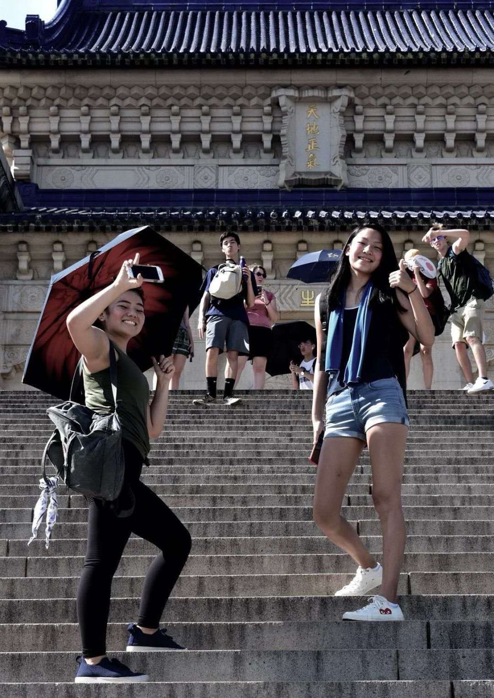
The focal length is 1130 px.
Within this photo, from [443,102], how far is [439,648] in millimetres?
17470

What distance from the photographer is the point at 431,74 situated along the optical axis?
21031 mm

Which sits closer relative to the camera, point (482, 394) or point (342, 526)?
point (342, 526)

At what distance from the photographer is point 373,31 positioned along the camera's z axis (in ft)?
80.3

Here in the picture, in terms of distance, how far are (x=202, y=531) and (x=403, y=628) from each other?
204 cm

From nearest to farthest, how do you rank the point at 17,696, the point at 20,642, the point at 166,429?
the point at 17,696 < the point at 20,642 < the point at 166,429

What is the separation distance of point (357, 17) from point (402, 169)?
19.7 ft

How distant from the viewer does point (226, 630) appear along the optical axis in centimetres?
520

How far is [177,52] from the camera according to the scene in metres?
20.8

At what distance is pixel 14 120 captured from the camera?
21094mm

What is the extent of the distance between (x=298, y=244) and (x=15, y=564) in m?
12.7

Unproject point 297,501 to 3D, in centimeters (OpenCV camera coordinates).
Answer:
(34, 102, 759)

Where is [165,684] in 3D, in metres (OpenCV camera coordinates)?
(-0.32, 1.32, 4.45)

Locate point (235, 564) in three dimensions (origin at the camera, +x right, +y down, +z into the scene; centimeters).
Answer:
(-6, 119, 625)

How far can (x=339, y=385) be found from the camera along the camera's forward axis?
535 centimetres

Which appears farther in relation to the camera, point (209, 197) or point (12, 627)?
point (209, 197)

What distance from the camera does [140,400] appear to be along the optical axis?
4.89 m

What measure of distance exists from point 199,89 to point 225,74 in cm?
56

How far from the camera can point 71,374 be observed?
544 centimetres

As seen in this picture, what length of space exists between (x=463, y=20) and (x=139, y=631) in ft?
73.5

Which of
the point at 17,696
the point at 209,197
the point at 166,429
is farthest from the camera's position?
the point at 209,197

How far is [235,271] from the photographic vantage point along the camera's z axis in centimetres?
1101

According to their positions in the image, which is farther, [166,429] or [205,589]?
[166,429]
